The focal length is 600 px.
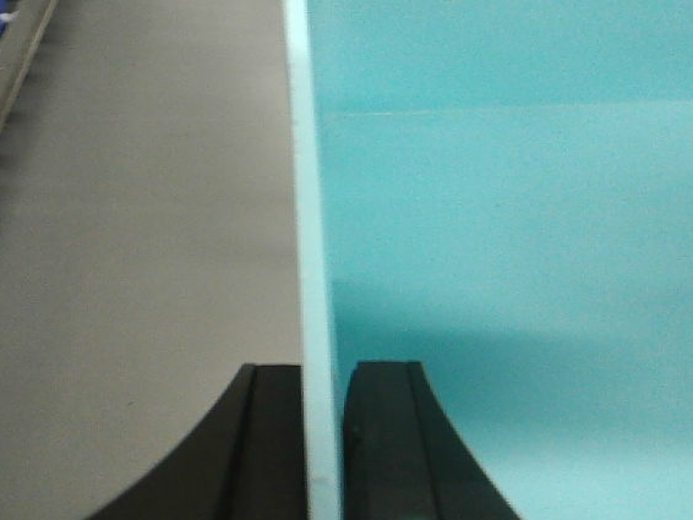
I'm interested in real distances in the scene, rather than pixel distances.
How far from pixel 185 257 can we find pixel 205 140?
15.71 inches

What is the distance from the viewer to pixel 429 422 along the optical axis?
0.092 m

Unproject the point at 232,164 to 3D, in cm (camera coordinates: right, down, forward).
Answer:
(-30.7, -25.7, 160.1)

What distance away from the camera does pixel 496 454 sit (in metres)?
0.199

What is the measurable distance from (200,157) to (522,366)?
4.932 feet

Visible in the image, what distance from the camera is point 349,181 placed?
230 millimetres

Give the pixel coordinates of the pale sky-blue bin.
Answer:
(518, 206)

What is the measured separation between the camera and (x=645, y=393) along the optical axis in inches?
8.05

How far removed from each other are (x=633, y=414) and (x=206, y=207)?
4.569 feet

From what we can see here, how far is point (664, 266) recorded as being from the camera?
21.1cm

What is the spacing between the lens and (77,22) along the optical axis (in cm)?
184.6

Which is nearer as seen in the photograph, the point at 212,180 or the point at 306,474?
the point at 306,474

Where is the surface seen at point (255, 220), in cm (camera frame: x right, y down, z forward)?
(-22.6, -9.7, 148.6)

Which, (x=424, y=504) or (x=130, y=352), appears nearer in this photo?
(x=424, y=504)

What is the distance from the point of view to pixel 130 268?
1.377 m

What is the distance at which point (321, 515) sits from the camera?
0.075m

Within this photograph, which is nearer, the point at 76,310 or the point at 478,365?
the point at 478,365

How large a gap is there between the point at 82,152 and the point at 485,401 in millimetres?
1583
